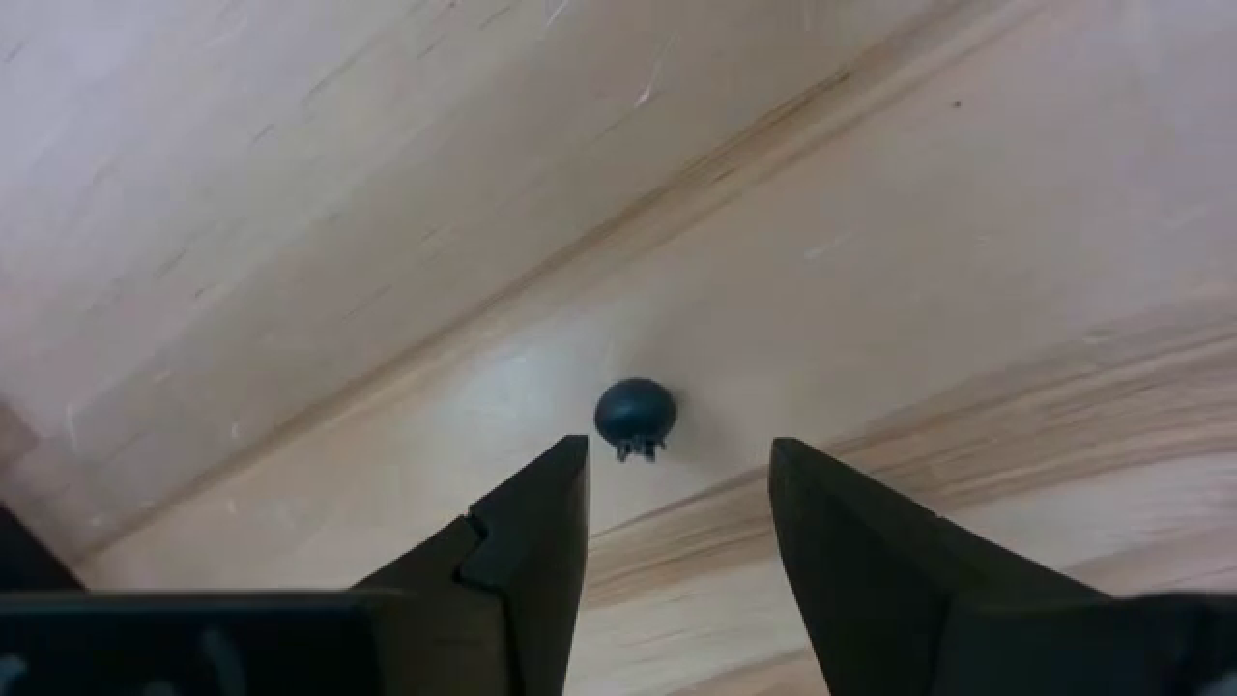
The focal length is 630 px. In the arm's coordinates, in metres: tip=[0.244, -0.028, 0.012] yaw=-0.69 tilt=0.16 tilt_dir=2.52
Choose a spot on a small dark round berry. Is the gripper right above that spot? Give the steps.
Small dark round berry: pixel (634, 410)
Where the gripper would land: (695, 376)
Offset right in the image ≈ -0.010 m
Offset up in the image ≈ 0.003 m
Image right, in the arm's axes = (cos(yaw), sin(yaw)) = (cos(-0.69), sin(-0.69)) = (0.771, -0.637)
Image up, in the arm's axes = (-sin(yaw), cos(yaw)) = (0.637, 0.771)
Move = offset right × image right + offset up × image up = -0.010 × (0.771, -0.637) + 0.003 × (0.637, 0.771) = (-0.006, 0.009) m
New position = tip + move = (0.244, -0.028) + (-0.006, 0.009) = (0.238, -0.019) m
Distance to move = √((-0.006)² + 0.009²) = 0.011 m
Lined up (within 0.02 m)? 0.011 < 0.02, so yes
